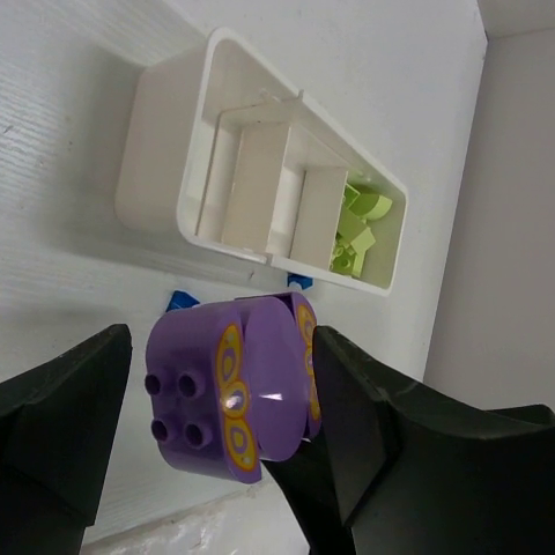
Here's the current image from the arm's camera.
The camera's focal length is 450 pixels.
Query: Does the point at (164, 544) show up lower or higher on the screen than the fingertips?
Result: lower
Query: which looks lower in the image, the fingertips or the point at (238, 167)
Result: the fingertips
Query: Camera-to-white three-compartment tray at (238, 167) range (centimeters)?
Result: 29.7
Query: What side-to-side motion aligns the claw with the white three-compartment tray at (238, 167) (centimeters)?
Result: right by 0.2
